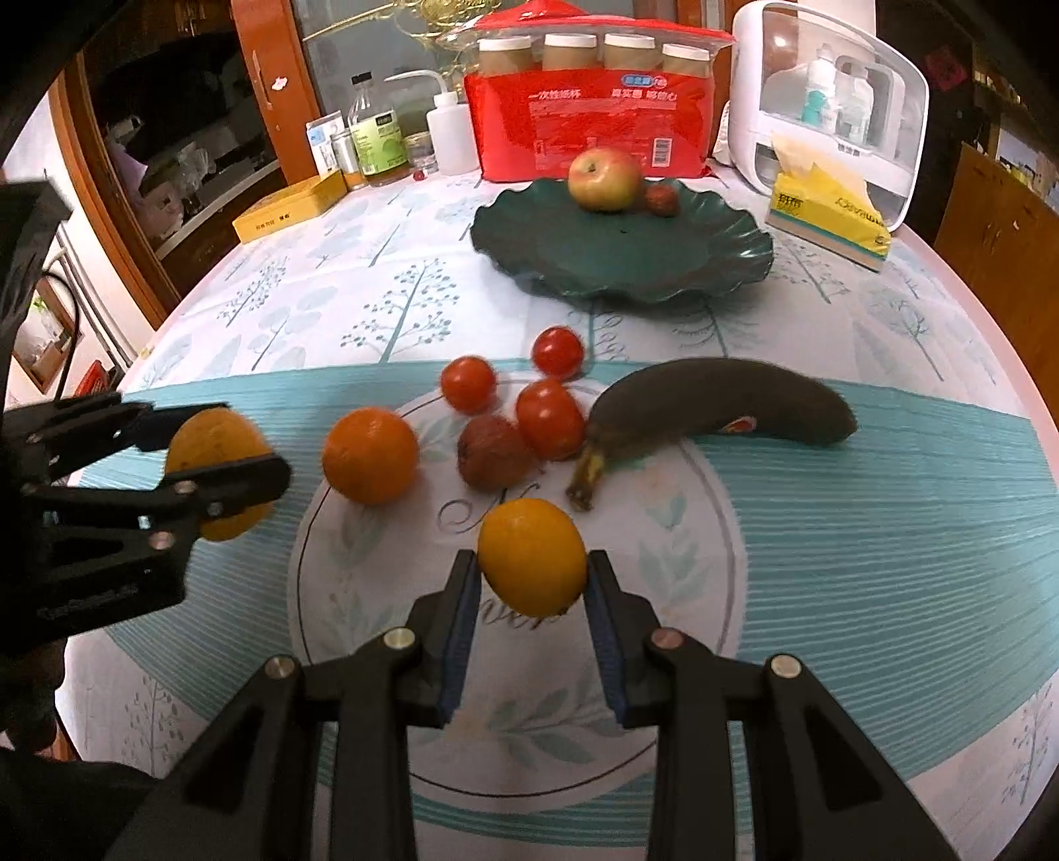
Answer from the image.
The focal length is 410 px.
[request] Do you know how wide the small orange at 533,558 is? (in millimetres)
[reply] Something like 30mm.
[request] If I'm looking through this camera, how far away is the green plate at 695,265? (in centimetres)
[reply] 26.2cm from the camera.
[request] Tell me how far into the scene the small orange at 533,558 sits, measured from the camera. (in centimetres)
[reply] That's 10.6cm.
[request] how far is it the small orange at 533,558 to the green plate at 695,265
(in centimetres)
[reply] 26.1cm
